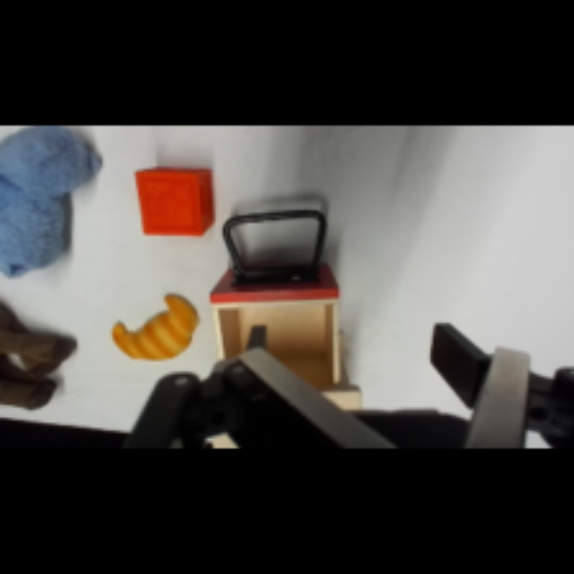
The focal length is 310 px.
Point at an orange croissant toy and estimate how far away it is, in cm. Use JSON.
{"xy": [170, 334], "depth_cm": 37.1}
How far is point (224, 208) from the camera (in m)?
0.332
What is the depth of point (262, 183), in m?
0.321
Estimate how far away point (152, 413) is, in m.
0.085
